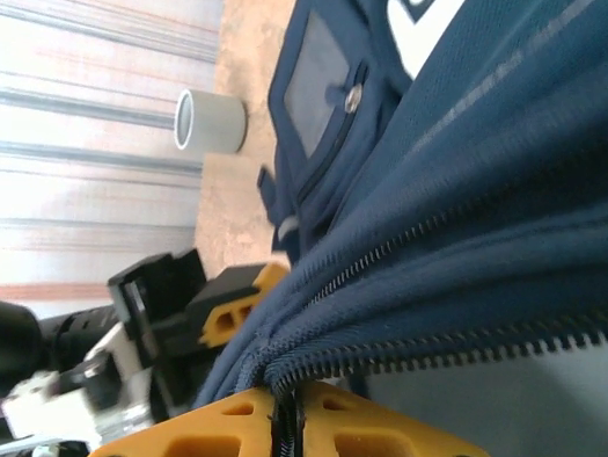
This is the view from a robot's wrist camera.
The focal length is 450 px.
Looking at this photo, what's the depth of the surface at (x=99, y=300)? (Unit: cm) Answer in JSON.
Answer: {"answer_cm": 75.8}
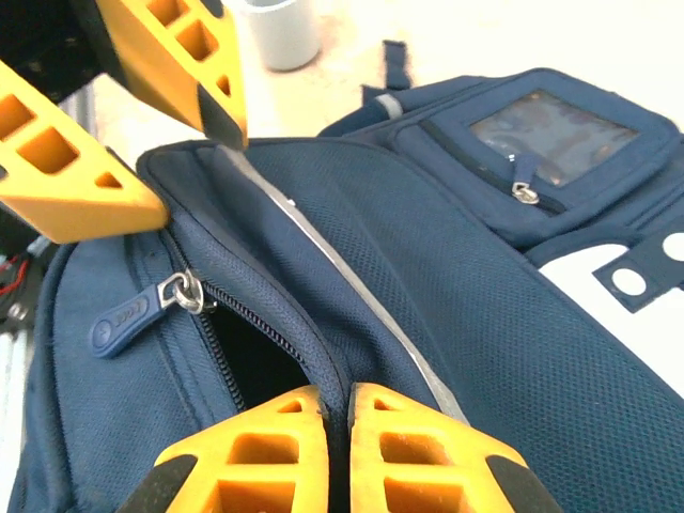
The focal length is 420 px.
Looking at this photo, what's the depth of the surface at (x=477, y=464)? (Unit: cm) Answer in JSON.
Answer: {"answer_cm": 6.1}
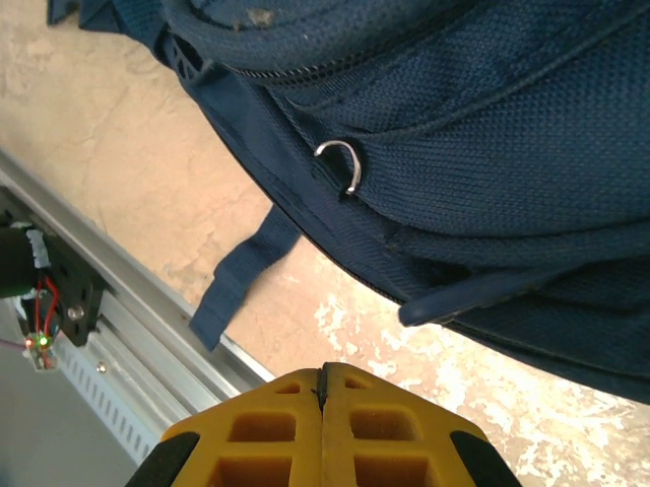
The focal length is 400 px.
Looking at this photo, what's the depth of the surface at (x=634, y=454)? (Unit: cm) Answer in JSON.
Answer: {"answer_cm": 14.1}
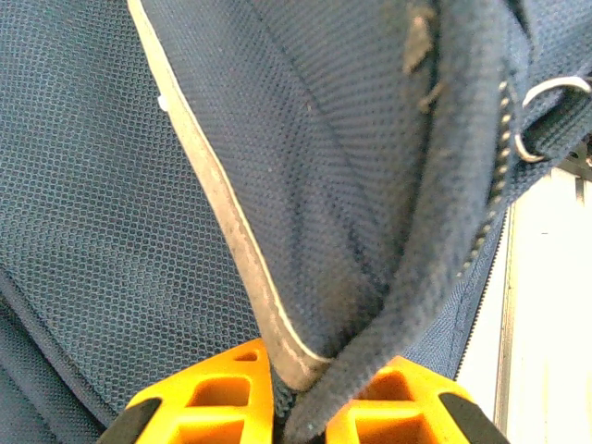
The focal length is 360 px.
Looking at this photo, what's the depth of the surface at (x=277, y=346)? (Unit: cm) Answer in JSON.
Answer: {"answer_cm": 6.7}
